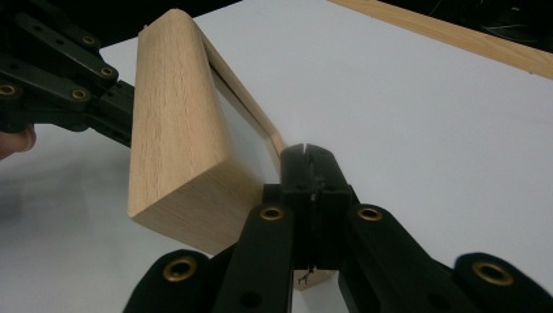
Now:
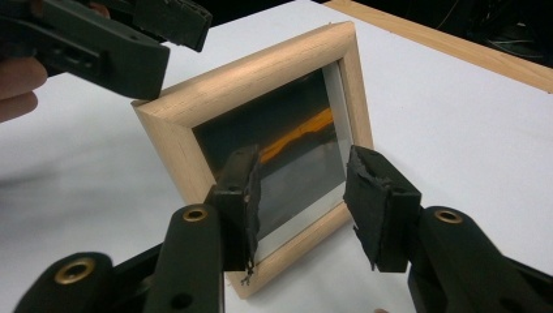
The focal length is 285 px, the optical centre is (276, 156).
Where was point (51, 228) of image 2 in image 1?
[12, 229]
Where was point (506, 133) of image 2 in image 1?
[486, 117]
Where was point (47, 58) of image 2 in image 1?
moved
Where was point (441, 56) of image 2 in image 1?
[423, 40]
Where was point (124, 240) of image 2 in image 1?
[87, 239]
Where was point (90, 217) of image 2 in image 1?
[54, 216]
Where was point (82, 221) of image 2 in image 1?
[46, 220]
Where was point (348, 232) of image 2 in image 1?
hidden
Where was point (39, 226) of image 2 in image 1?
[0, 227]
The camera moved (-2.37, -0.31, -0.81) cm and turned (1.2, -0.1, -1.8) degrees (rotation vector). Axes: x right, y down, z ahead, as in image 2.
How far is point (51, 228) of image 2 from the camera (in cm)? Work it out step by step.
Same point in image 1: (12, 229)
Lens distortion: small
Without the rotation = (12, 229) rotated by (-1.2, 0.1, 1.8) degrees = (9, 227)
Shift in x = 9 − 51 = -42 px
Pixels from centre = 9 − 276 = -267 px
Depth = (focal length × move right − pixels from centre × move ahead) / shift = (285 × (-2.37) − (-267) × (-0.81)) / (-42) = (-675.45 − 216.27) / (-42) = -891.72 / (-42) = 21.2 cm
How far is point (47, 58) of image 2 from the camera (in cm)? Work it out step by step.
Same point in image 1: it moved, so can't triangulate
Depth by eye ≈ 9.7 cm
